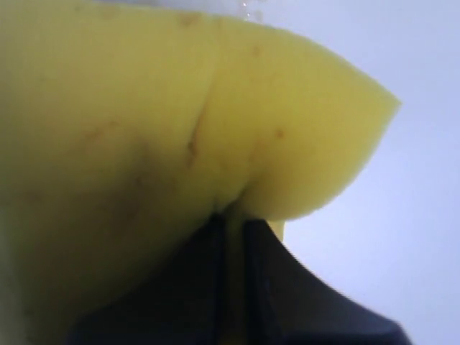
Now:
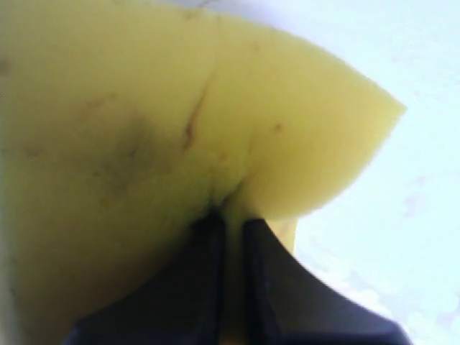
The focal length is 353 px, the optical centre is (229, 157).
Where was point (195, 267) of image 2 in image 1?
on the gripper
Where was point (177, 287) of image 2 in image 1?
on the gripper
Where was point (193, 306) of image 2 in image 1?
on the gripper
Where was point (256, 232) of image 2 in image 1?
on the gripper
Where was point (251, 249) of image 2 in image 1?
on the gripper
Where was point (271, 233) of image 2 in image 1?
on the gripper
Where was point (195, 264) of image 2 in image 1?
on the gripper
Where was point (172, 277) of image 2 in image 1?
on the gripper
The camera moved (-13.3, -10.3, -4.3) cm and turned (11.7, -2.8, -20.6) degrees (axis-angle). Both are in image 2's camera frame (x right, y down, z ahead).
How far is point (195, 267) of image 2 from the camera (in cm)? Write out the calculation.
Same point in image 1: it moves with the camera, so can't triangulate
Depth ≈ 8.0 cm
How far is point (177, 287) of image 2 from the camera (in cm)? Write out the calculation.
Same point in image 1: it moves with the camera, so can't triangulate
Depth ≈ 7.0 cm
